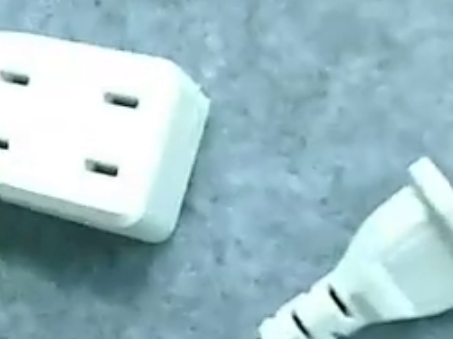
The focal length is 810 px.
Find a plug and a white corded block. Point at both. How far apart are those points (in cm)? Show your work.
Plug: pixel (419, 258), depth ≈ 12.7 cm
White corded block: pixel (74, 132), depth ≈ 14.3 cm
Offset across the image ≈ 5.9 cm
Depth offset = 14.3 - 12.7 = 1.6 cm
Distance = √(offset across the image² + depth offset²) = √(5.9² + 1.6²) = 6.1 cm
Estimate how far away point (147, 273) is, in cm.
15.6
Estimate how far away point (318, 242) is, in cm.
14.5
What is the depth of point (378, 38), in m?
0.145
